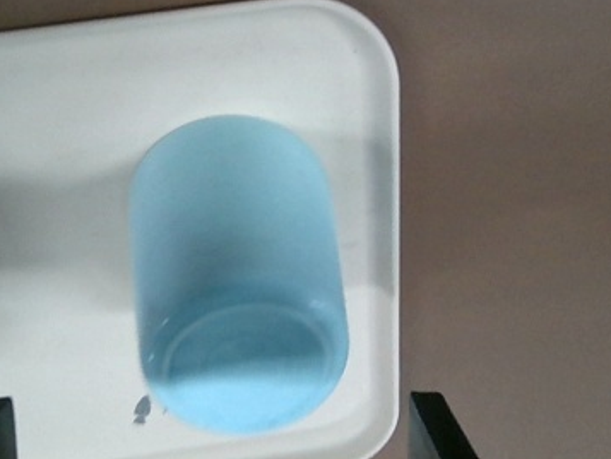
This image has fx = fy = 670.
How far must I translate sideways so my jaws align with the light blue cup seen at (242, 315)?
With respect to the gripper tips, the lateral displacement of the light blue cup seen at (242, 315) is 0.7cm to the right.
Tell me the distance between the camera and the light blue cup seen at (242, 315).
The z-distance from the camera to the light blue cup seen at (242, 315) is 16.5cm.
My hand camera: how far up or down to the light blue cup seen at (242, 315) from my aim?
In gripper coordinates, the vertical delta from the gripper's pointing axis to the light blue cup seen at (242, 315) is 2.2cm up.
